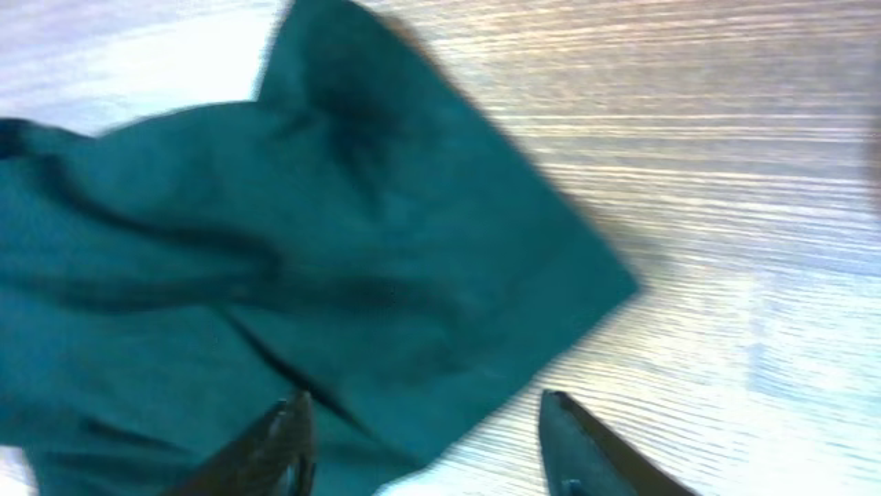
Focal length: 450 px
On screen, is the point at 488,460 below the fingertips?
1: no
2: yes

2

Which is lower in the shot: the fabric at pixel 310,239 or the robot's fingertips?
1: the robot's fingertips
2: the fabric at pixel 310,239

1

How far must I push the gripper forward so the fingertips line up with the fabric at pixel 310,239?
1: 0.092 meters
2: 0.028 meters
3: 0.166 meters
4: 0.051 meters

3

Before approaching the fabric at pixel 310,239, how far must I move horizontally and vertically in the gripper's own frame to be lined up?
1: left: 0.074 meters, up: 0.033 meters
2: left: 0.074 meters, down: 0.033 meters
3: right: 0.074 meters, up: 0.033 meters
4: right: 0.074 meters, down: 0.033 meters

2

